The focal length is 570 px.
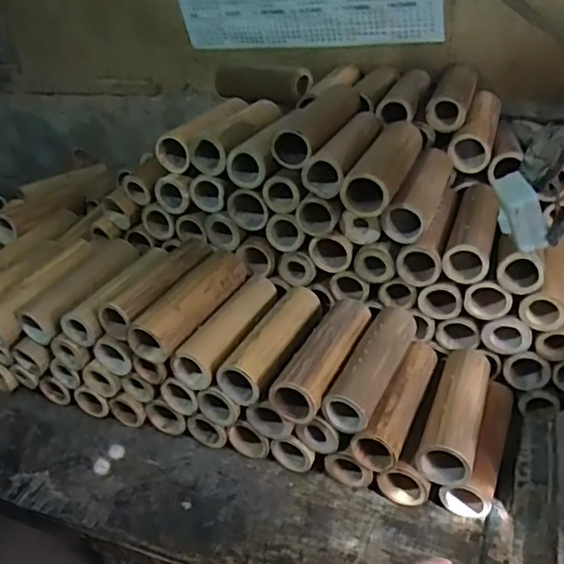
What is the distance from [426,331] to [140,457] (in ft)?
1.308

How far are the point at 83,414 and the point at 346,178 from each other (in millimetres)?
478

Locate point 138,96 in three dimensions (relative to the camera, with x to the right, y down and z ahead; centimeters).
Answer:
(-28.3, -36.7, 112.5)

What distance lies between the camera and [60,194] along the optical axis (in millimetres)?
1043

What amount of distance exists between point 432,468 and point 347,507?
0.106 m

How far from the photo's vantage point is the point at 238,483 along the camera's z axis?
667 millimetres

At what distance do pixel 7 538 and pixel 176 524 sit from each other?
32.86 inches

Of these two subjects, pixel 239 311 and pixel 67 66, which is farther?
pixel 67 66

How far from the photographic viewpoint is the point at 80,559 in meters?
1.181

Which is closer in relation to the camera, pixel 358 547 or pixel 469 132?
pixel 358 547

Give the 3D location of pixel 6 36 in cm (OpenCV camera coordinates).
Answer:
(-58.2, -51.8, 120.2)

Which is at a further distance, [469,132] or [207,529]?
[469,132]

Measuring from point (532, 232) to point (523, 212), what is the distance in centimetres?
1.9

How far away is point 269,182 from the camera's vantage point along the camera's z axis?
2.303 ft

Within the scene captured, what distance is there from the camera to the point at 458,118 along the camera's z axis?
0.774 meters

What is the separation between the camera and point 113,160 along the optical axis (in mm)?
1155

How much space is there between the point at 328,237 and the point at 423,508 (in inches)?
13.04

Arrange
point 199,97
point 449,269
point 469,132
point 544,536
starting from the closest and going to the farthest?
point 544,536 < point 449,269 < point 469,132 < point 199,97

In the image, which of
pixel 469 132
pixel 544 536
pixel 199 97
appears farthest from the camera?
pixel 199 97

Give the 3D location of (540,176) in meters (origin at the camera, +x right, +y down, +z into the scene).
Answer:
(0.184, -0.075, 0.404)

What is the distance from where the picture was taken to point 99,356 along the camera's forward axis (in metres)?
0.712

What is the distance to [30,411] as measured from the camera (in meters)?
0.801

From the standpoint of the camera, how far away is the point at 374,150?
2.213 ft
